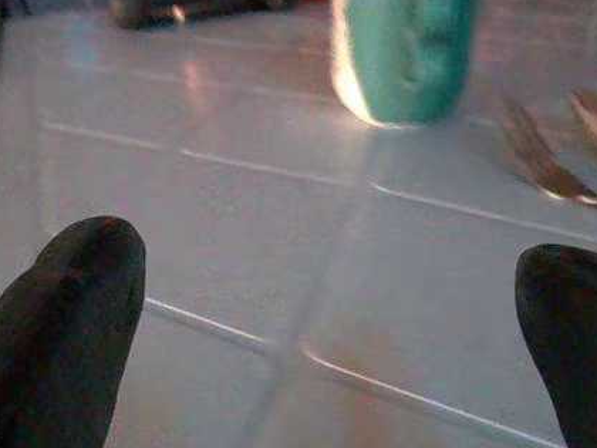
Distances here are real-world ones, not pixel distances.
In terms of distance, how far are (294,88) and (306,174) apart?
11.9 centimetres

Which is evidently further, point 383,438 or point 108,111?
point 108,111

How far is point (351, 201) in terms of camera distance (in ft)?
0.816

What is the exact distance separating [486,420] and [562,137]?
7.89 inches

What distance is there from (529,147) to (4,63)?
0.407 metres

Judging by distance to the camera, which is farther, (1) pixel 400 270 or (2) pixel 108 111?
(2) pixel 108 111

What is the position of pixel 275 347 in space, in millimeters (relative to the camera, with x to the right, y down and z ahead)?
(-7, 37, 174)

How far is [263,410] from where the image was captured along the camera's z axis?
15.5cm

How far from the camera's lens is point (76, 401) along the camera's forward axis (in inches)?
2.79

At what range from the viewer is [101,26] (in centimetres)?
55.1

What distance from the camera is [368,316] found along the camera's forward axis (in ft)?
0.609

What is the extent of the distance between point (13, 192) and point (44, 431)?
230mm

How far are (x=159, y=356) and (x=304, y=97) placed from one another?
0.737 feet

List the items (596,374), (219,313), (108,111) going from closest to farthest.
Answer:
(596,374) → (219,313) → (108,111)

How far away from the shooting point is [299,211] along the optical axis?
0.242m

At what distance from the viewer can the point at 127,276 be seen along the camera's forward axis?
0.297ft

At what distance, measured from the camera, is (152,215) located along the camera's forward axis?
24.3cm

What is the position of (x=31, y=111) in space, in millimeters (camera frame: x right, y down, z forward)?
(-167, -70, 358)

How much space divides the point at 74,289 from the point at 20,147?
0.886 feet

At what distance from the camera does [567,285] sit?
86 mm

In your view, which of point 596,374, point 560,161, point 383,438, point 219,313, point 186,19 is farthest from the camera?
point 186,19

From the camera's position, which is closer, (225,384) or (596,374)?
(596,374)

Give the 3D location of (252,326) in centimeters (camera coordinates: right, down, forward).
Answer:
(-1.5, 3.2, 18.2)
